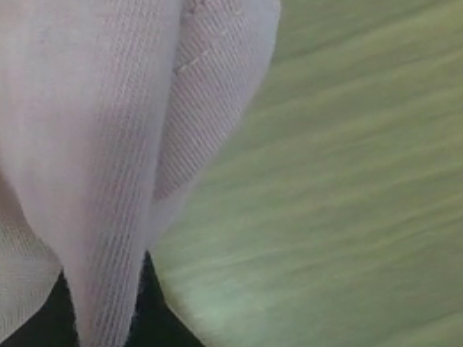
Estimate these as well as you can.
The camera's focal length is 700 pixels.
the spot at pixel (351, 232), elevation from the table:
0.000 meters.
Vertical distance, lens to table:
0.165 meters.
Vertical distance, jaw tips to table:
0.022 meters.
